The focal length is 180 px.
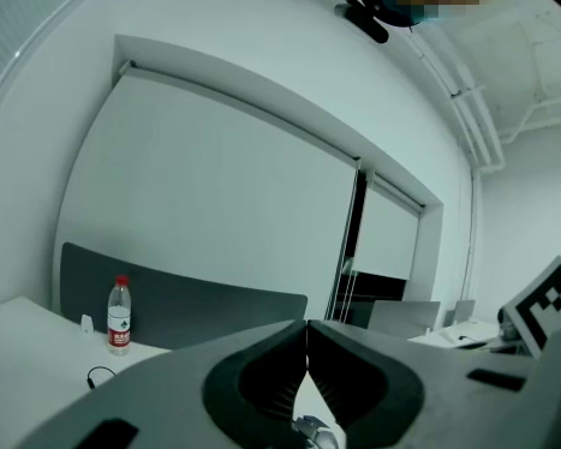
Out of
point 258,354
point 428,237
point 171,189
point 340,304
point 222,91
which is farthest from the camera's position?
point 428,237

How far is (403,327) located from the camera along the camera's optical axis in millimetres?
764

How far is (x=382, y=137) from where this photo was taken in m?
0.845

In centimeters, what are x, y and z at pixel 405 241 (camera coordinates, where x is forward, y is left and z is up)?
(117.7, -94.2, -13.0)

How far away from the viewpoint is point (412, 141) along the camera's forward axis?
97.1cm

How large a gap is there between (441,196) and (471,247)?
44.14 inches

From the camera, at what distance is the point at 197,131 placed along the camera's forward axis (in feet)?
2.195

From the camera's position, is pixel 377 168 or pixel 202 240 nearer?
pixel 202 240

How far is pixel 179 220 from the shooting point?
64.2cm

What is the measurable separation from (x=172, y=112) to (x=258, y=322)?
2.824 ft

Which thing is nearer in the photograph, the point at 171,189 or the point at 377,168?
the point at 171,189

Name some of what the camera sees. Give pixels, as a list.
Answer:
- bottle (119, 312)

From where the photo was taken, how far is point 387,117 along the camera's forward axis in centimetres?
87.8

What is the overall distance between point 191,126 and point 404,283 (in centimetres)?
171.6

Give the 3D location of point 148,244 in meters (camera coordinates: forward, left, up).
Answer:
(0.597, 0.485, -0.069)

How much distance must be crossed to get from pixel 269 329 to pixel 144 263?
2.317 feet

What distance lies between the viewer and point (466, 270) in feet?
4.522

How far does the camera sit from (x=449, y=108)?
1.153 m
